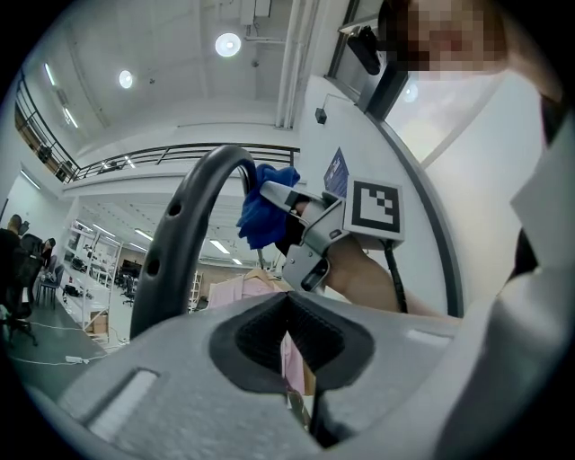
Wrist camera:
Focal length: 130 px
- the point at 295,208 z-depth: 16.5 cm.
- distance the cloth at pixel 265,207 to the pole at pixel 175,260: 14.3 cm.
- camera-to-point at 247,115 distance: 259.7 cm.
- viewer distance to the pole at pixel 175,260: 4.8 cm.
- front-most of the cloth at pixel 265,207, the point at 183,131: The cloth at pixel 265,207.
